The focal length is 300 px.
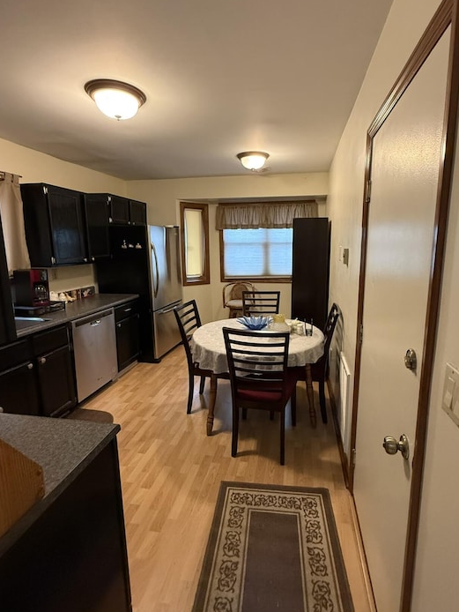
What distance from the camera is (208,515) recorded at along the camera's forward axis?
1.81 metres

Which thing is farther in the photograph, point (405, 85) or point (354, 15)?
point (354, 15)

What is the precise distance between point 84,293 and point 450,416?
156 inches

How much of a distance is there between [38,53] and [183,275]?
11.1 feet

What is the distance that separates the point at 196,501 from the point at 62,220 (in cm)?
281

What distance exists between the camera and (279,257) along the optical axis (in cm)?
498

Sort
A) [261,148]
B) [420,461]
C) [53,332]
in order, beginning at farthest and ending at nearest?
1. [261,148]
2. [53,332]
3. [420,461]

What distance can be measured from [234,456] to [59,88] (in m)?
2.70

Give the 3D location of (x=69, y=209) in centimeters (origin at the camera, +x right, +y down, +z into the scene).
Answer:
(-164, -101, 324)

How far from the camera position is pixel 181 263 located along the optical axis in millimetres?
4746

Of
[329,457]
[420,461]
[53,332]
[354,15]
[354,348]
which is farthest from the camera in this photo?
[53,332]

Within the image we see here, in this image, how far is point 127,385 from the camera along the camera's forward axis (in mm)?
3521

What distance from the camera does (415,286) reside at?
886 millimetres

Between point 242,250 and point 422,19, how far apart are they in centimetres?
424

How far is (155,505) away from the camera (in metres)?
1.90

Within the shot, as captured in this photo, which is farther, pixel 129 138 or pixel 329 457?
pixel 129 138

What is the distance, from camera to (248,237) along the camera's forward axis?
198 inches

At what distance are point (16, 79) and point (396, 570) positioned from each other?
9.81 ft

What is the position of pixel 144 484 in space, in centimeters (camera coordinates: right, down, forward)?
(-54, 115, 207)

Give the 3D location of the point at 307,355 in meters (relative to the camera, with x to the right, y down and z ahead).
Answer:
(0.60, 0.37, 2.29)

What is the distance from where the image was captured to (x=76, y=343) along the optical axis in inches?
115

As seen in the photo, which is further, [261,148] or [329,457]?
[261,148]

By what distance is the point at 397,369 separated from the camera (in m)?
1.04
